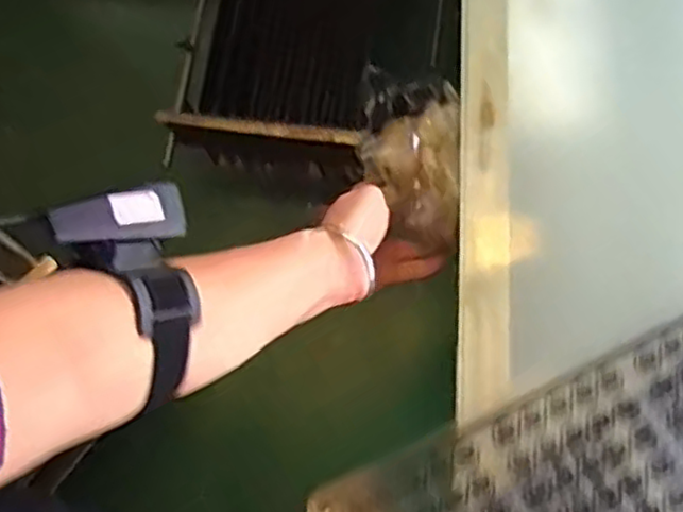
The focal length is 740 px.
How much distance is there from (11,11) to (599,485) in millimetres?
1661

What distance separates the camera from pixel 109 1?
1.73 meters

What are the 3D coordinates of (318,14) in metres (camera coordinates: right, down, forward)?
(-0.038, -0.438, 1.349)

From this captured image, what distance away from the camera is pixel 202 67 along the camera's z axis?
1.26m

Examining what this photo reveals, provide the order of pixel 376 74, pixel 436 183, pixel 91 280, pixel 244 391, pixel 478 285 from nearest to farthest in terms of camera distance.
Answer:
pixel 91 280, pixel 478 285, pixel 436 183, pixel 376 74, pixel 244 391

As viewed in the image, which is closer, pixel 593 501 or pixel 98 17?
pixel 593 501

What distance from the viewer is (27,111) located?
175.4 cm

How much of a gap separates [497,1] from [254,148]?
0.79 metres

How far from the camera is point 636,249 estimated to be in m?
0.58

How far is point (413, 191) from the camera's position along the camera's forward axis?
556 mm

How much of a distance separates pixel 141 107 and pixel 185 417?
2.937 ft

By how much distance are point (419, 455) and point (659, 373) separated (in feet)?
0.53

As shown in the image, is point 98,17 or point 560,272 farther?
point 98,17

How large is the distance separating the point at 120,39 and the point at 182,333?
5.049 feet

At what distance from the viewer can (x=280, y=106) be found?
1.34 metres

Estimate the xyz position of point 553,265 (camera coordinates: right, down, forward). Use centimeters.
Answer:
(17.2, 0.7, 58.1)

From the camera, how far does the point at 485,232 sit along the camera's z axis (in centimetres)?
49.2

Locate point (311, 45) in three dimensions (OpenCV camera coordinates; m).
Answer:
(-0.050, -0.386, 1.362)

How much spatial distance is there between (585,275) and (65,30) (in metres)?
1.51

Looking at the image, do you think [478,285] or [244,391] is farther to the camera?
[244,391]

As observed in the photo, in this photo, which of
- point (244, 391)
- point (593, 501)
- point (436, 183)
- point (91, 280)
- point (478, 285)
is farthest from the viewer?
point (244, 391)

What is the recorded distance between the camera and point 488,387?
1.539 ft

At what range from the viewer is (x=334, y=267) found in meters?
0.49
